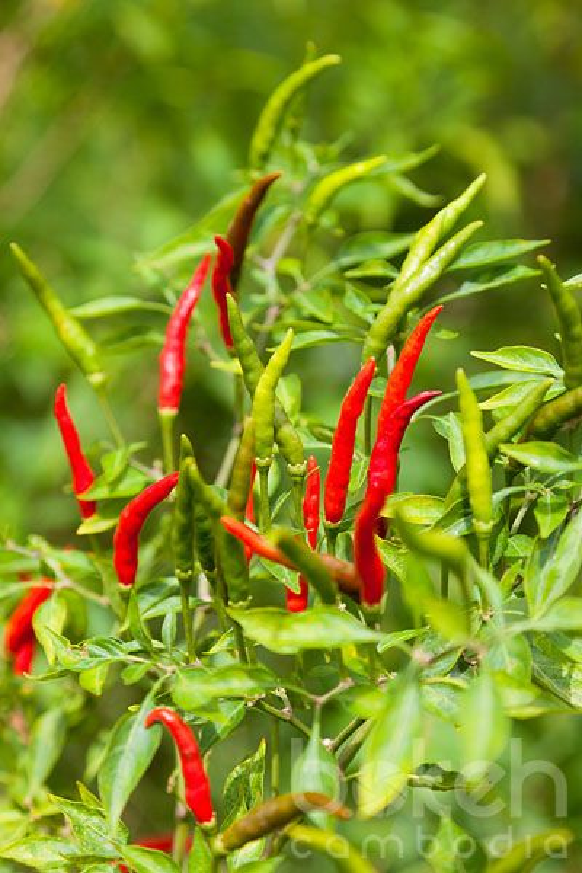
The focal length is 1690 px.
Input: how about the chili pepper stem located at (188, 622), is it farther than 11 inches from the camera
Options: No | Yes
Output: Yes
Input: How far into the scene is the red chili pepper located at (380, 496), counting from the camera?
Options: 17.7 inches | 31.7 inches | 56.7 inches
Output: 17.7 inches
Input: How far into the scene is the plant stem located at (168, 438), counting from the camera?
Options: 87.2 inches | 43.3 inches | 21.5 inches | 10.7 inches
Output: 21.5 inches
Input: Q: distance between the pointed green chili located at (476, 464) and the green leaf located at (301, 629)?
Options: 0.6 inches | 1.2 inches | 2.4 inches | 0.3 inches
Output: 2.4 inches
